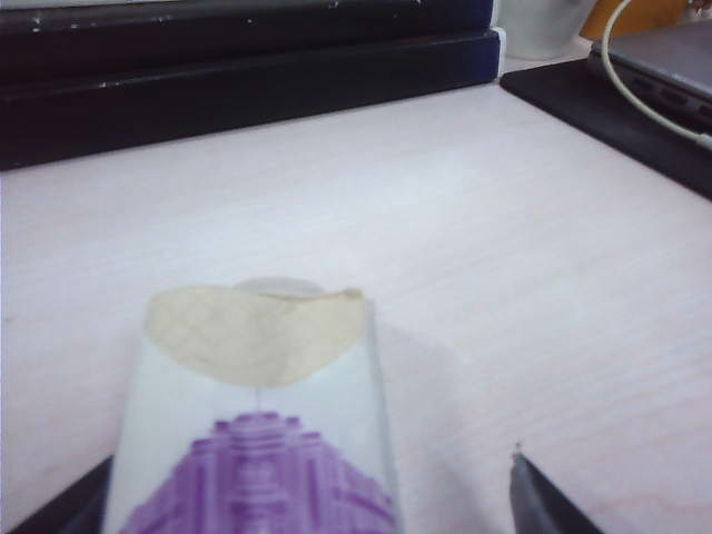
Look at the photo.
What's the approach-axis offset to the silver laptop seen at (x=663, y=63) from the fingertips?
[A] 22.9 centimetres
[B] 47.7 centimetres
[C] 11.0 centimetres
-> A
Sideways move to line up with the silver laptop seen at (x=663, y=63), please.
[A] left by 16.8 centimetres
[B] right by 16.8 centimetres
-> B
